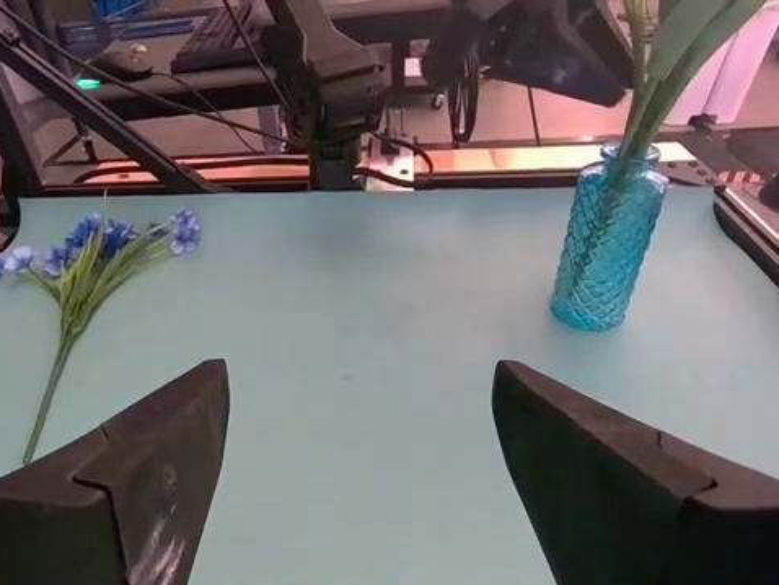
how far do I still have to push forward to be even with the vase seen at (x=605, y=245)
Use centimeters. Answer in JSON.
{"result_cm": 25.9}

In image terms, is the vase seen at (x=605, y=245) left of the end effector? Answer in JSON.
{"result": false}

